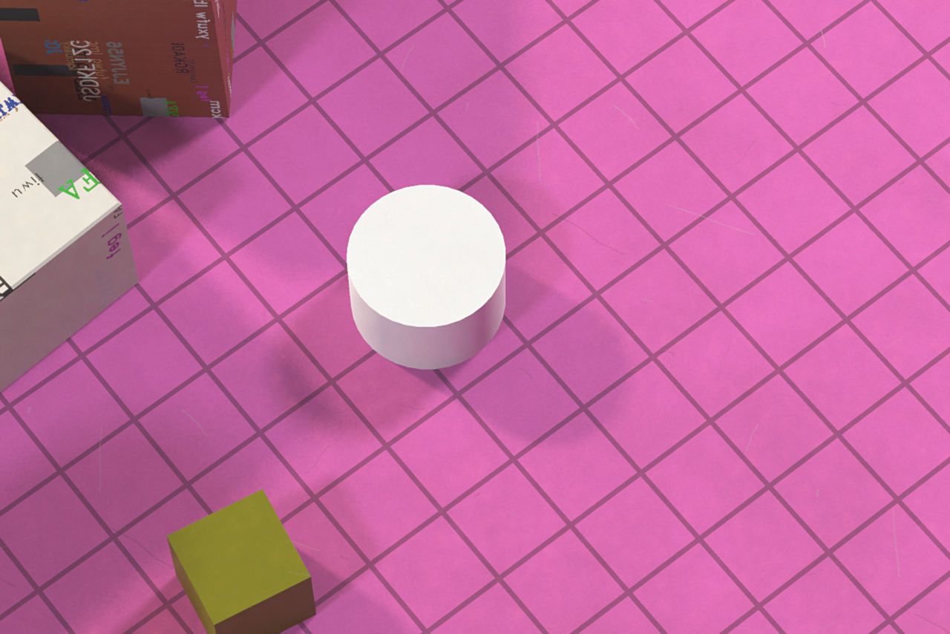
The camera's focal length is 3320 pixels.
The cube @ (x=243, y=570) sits nine hundred twenty-six millimetres from the camera.
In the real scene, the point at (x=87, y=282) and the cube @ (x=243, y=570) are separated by one hundred five millimetres, point to point.
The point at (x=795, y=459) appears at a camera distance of nine hundred seventy-two millimetres.
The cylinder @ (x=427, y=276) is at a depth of nine hundred sixty-six millimetres.
